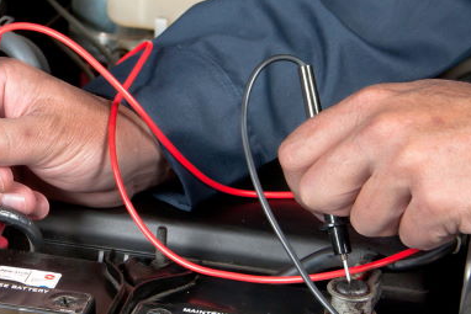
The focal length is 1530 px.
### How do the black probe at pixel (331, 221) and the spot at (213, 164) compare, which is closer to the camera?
The black probe at pixel (331, 221).

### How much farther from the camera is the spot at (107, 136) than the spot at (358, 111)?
~17 cm.

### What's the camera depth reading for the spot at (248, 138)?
~98 cm.

